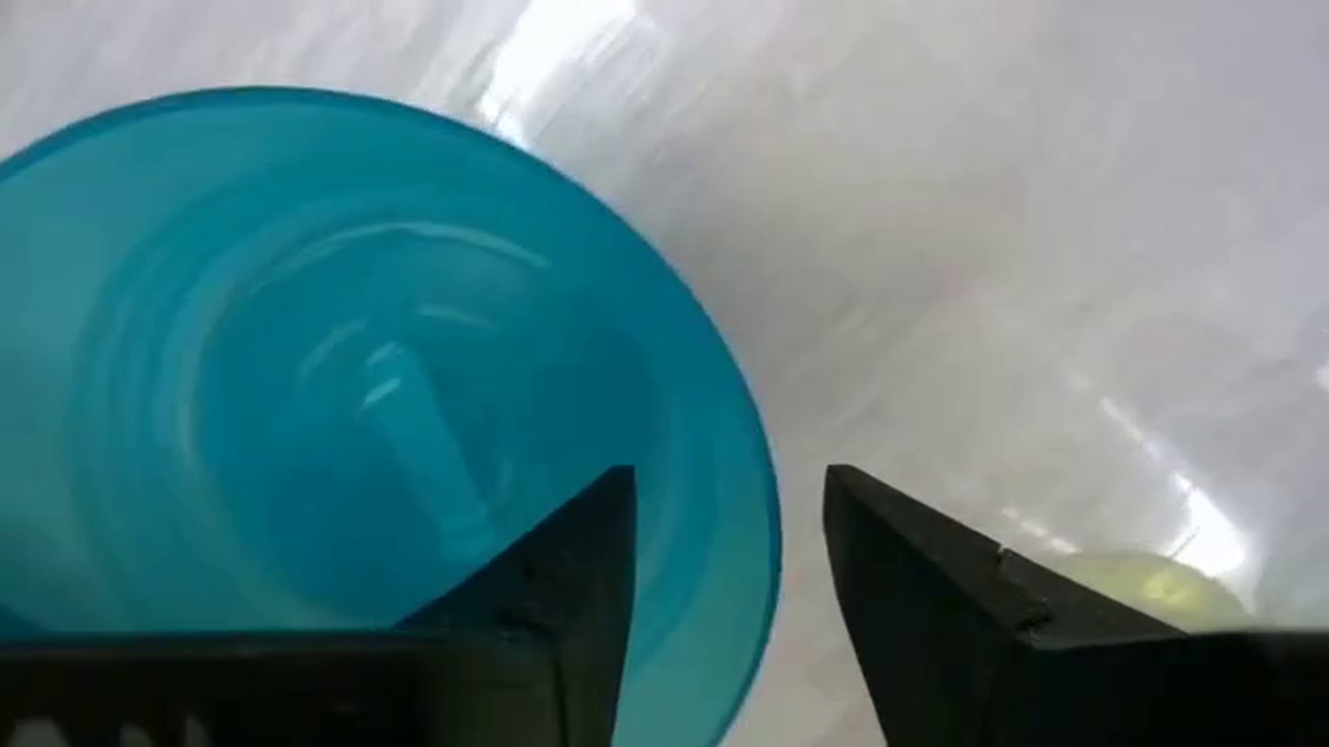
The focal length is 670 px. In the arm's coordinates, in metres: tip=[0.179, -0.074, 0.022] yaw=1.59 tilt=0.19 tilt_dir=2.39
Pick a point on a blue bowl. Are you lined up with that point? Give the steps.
Blue bowl: pixel (347, 335)
Where the gripper would land: (693, 429)
Offset right in the picture ~ -0.068 m
Offset up in the picture ~ 0.023 m
Picture right, in the arm's axes = (cos(yaw), sin(yaw)) = (cos(1.59), sin(1.59)) = (-0.019, 1.000)
Picture up, in the arm's axes = (-sin(yaw), cos(yaw)) = (-1.000, -0.019)
Move = offset right * picture right + offset up * picture up = -0.068 * (-0.019, 1.000) + 0.023 * (-1.000, -0.019) = (-0.022, -0.068) m
New position = tip + move = (0.179, -0.074) + (-0.022, -0.068) = (0.157, -0.142) m
Length of the move = sqrt((-0.022)**2 + (-0.068)**2) = 0.071 m
Lined up (within 0.02 m)? 0.071 >= 0.02, so no
